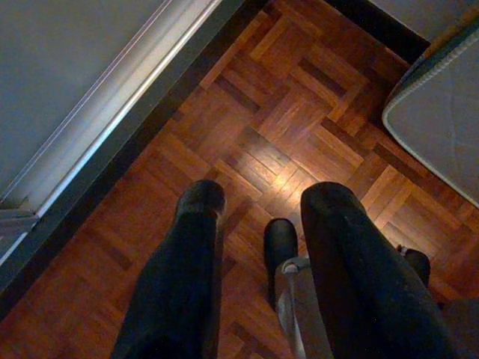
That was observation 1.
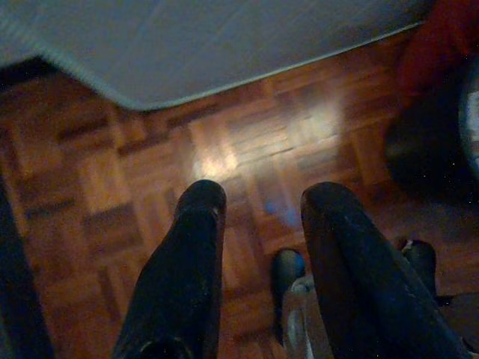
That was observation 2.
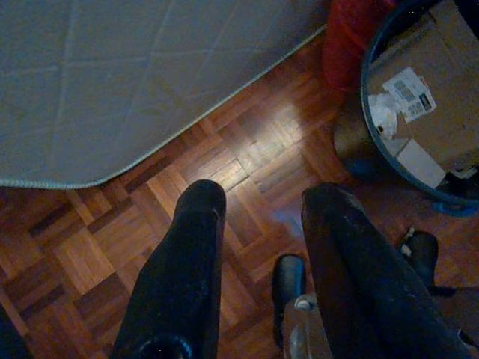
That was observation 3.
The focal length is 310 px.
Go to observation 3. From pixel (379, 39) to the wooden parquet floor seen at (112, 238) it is 0.637 m.
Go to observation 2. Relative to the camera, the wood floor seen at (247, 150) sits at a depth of 0.648 m.
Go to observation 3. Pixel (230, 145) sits 0.678 m from the camera.
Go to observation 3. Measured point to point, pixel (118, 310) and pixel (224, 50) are 0.583 m apart.
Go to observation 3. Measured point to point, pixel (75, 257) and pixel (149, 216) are 0.197 m apart.
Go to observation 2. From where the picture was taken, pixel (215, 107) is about 0.649 m away.
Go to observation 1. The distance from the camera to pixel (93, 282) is 0.621 m.
